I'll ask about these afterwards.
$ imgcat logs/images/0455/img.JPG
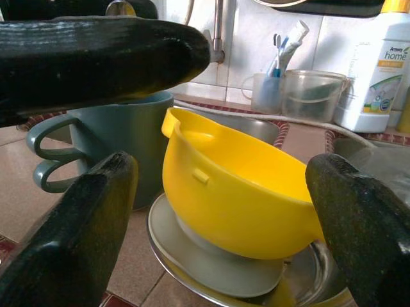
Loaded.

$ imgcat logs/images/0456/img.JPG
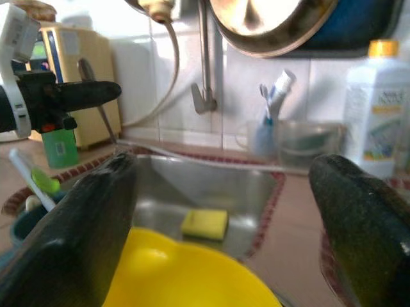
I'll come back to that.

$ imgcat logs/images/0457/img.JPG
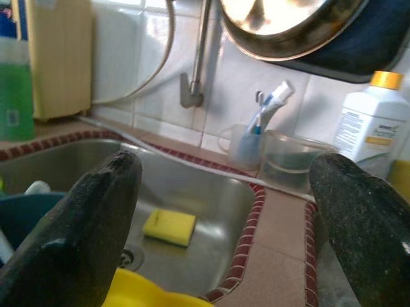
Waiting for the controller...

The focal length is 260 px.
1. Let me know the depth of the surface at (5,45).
408 mm
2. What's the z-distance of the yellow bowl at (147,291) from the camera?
133 mm
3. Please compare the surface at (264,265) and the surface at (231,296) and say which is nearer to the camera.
the surface at (231,296)
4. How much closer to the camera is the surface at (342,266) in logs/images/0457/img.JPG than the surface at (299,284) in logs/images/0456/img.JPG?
167 mm
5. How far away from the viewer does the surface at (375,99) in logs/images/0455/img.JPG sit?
461 mm
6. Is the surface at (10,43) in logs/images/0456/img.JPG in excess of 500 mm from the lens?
no
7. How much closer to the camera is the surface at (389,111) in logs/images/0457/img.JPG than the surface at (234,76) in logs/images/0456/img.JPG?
205 mm
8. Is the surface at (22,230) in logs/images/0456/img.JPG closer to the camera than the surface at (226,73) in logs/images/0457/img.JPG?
yes
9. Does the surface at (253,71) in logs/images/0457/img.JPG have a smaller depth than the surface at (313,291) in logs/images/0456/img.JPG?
no
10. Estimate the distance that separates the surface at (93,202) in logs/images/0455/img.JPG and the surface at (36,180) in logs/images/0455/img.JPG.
143 mm
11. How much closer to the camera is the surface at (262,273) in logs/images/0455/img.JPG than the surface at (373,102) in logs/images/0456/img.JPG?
256 mm
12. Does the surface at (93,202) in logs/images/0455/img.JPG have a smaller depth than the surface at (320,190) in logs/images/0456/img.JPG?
yes
